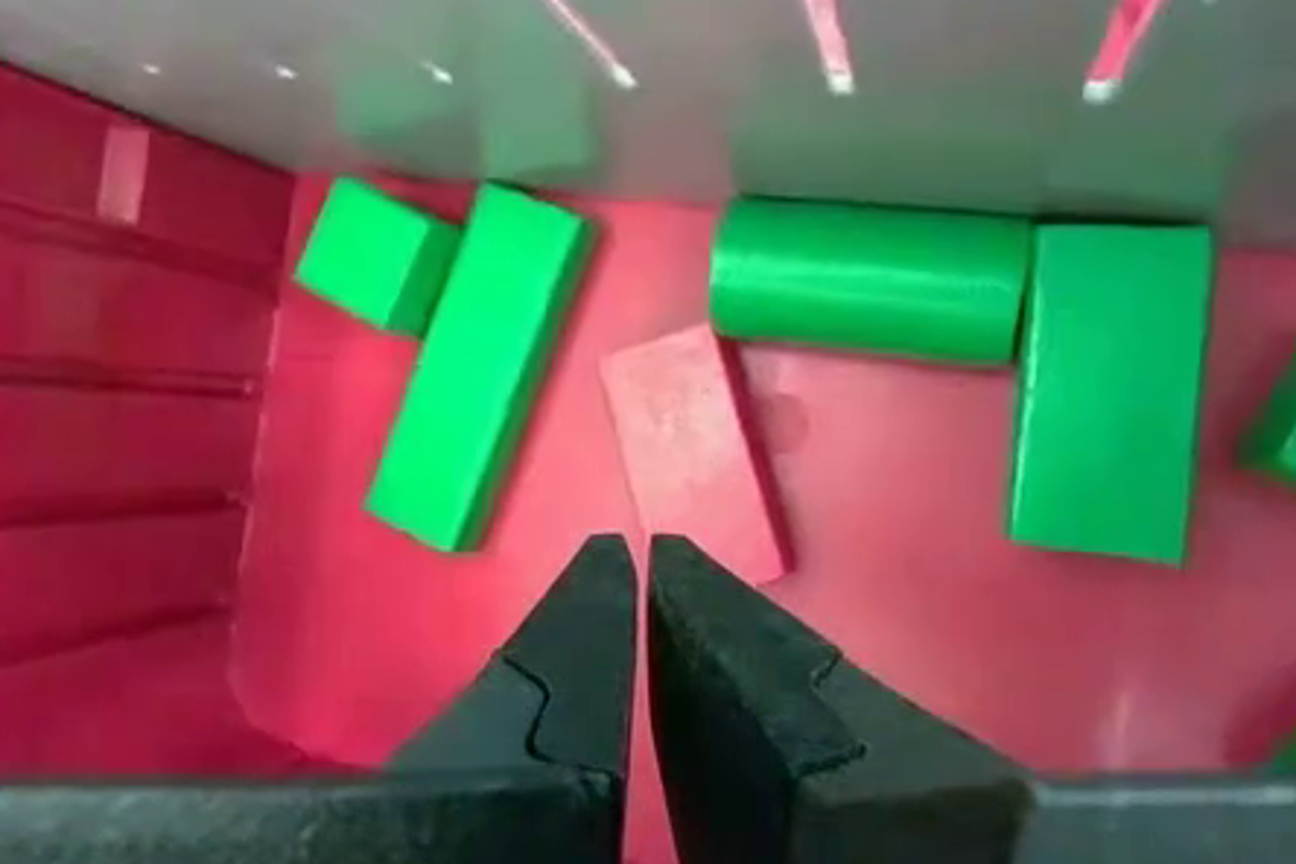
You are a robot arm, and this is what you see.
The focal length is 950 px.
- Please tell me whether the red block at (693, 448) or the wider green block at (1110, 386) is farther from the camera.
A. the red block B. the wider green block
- A
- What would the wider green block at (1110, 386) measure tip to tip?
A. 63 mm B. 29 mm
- A
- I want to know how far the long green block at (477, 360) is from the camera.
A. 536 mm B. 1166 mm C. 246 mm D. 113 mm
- C
